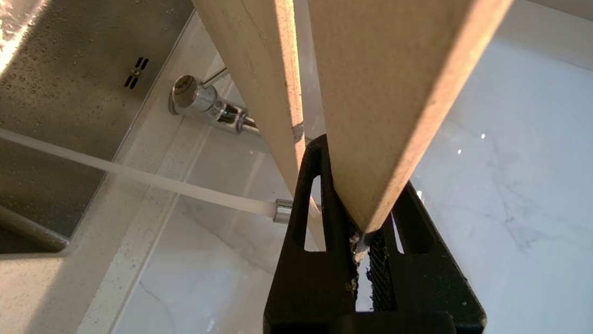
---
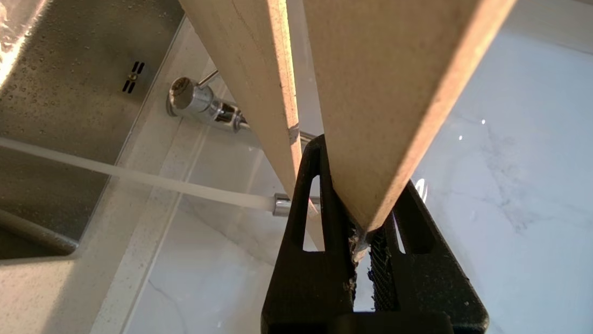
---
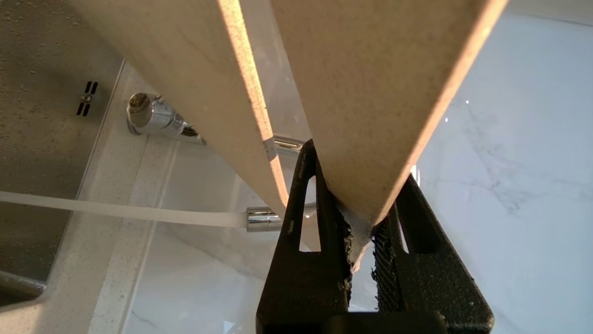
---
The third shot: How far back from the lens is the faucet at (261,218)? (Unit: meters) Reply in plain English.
That's 0.336 meters.

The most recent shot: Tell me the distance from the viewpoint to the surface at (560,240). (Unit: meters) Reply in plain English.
Maybe 0.491 meters.

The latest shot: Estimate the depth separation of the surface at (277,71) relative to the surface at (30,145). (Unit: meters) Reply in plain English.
0.101 meters farther.

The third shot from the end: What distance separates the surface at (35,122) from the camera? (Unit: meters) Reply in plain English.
0.492 meters, roughly.

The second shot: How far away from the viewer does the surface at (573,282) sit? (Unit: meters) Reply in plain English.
Roughly 0.501 meters from the viewpoint.

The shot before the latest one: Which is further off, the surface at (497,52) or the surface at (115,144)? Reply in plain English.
It's the surface at (497,52).

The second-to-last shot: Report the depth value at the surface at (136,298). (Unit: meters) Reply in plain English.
It's roughly 0.548 meters from the lens.

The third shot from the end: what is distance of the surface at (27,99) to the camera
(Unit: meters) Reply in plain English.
Somewhere near 0.497 meters.

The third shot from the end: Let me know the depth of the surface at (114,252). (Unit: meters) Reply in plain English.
Somewhere near 0.527 meters.

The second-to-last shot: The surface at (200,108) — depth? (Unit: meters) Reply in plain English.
It's about 0.506 meters away.

